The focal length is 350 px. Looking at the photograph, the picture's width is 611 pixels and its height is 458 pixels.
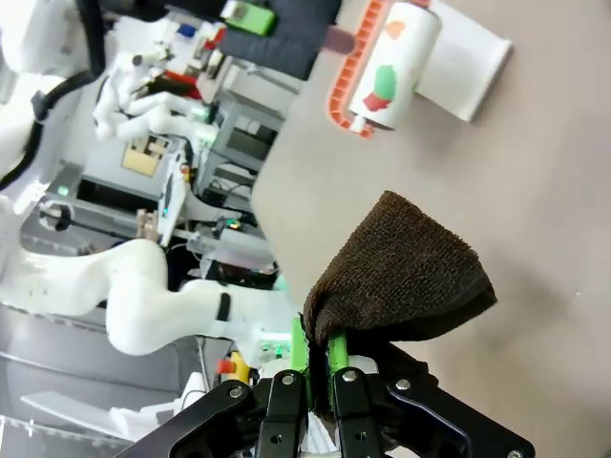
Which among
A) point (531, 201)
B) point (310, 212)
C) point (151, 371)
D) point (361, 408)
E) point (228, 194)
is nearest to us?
point (361, 408)

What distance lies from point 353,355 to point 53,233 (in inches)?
180.42

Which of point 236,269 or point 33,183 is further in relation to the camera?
point 33,183

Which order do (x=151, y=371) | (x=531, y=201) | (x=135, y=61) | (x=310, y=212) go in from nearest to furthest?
(x=531, y=201) < (x=310, y=212) < (x=135, y=61) < (x=151, y=371)

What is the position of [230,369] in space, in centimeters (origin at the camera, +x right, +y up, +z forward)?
(-19.3, -34.5, 83.6)

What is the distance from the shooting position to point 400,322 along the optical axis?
12.0 cm

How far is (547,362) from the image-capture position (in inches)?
7.95

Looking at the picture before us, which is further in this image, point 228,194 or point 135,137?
point 228,194

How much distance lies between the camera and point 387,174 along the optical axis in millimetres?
417

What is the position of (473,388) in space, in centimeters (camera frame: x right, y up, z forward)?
(13.9, -12.8, 24.9)

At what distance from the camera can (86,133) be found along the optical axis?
4522 millimetres

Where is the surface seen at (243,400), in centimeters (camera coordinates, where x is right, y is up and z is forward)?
(-1.8, -4.9, 9.4)

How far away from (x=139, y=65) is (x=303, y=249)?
1.521m

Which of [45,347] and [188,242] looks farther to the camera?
[45,347]

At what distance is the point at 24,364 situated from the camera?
226.0cm

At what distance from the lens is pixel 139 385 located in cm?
291.7

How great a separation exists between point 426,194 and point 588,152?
17.9 centimetres

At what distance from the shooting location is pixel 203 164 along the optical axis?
188.8cm

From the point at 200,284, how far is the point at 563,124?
621 mm

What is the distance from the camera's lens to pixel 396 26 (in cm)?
23.2

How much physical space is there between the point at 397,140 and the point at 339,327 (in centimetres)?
34.5

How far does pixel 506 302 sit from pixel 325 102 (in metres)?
0.484

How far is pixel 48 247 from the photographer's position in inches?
131.14
